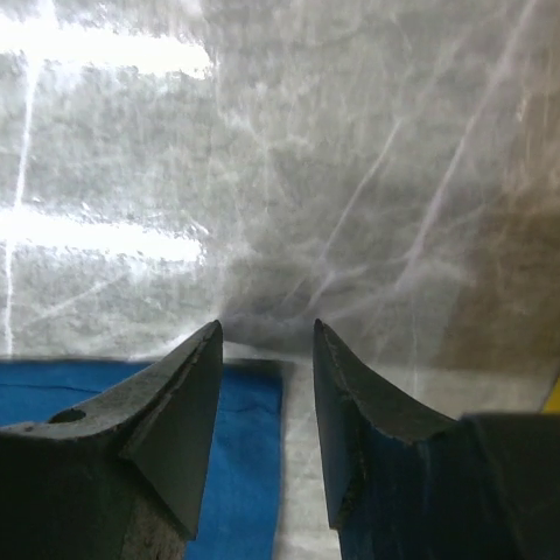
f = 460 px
<question>Is the blue cloth at column 1, row 393 sitting left or right of the fingertips?</question>
<answer>left</answer>
<question>From where this photo was taken, how far away is the blue cloth at column 1, row 393?</question>
<answer>17.3 cm</answer>
